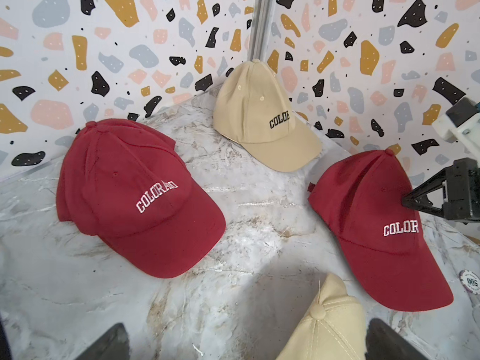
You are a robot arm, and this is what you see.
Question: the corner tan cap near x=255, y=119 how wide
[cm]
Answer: 13.5 cm

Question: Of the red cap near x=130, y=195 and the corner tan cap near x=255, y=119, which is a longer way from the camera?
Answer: The corner tan cap

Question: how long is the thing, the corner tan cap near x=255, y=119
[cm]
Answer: 22.3 cm

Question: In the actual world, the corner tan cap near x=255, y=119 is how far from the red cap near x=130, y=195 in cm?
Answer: 28.4 cm

